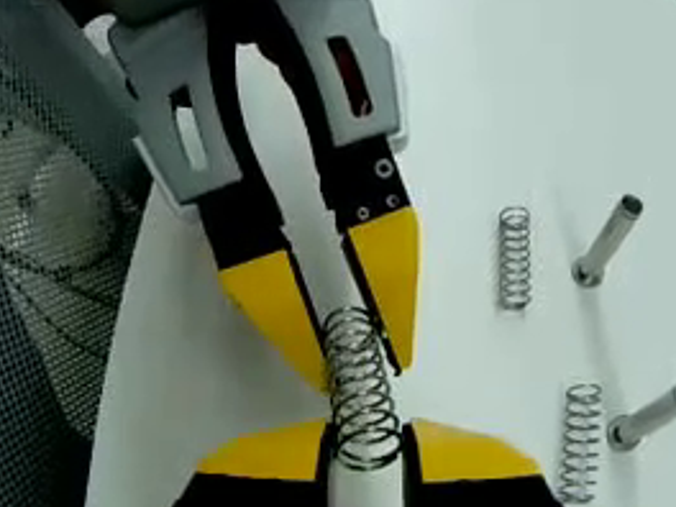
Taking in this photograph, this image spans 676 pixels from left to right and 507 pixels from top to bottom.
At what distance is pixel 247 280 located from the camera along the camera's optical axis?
15.1 centimetres

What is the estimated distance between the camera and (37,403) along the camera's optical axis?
0.727ft

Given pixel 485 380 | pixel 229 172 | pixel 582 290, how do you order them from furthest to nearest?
1. pixel 582 290
2. pixel 485 380
3. pixel 229 172

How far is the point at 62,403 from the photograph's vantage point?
0.237 m

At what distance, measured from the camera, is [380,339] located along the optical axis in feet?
0.506

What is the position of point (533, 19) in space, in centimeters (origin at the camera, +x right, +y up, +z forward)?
(15.2, 17.8, 37.0)

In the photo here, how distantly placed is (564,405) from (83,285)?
24.0cm

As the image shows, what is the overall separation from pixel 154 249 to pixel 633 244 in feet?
0.824

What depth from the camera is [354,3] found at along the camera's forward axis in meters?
0.153

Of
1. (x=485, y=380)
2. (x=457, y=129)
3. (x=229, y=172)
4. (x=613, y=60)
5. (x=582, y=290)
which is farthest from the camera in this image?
(x=613, y=60)

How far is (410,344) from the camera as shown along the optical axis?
155 millimetres

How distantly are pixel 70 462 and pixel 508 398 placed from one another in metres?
0.210

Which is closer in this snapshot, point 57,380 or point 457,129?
point 57,380

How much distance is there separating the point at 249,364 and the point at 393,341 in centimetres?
9.9

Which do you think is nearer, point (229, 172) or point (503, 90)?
point (229, 172)

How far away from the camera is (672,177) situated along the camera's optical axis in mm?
284

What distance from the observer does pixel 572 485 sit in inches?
7.80

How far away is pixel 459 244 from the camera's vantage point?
0.867 ft

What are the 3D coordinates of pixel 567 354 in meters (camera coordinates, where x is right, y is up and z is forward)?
(0.104, -0.049, 0.230)

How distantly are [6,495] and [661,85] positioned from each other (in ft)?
1.532

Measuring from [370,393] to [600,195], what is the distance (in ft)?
0.679

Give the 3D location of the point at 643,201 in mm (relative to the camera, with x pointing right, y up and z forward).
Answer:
(175, 25, 275)

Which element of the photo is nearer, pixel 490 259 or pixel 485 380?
pixel 485 380
